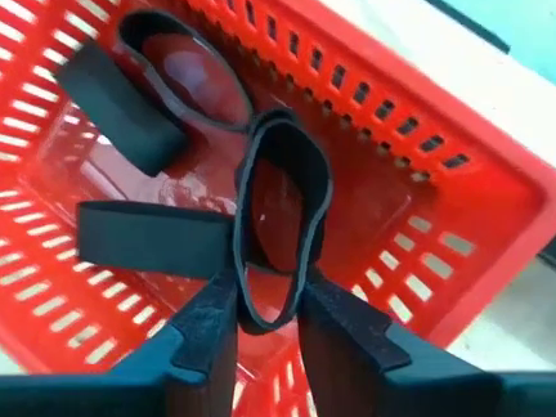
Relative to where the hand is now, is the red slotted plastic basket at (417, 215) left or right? right
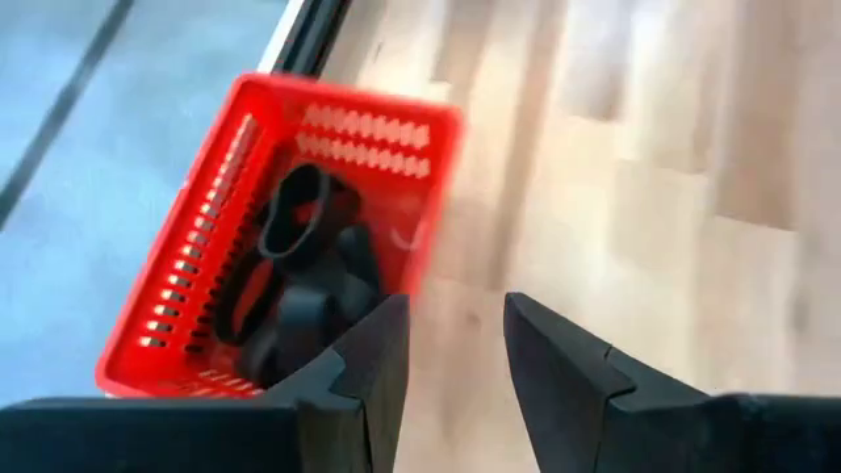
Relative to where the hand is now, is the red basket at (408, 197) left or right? left
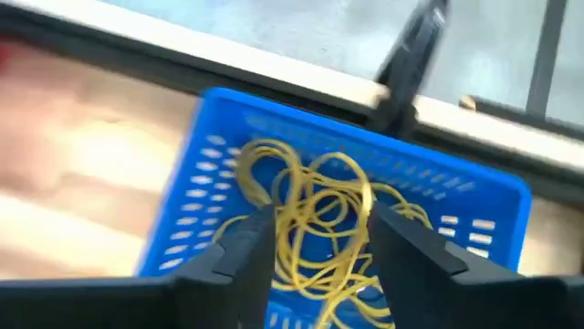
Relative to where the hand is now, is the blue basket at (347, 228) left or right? right
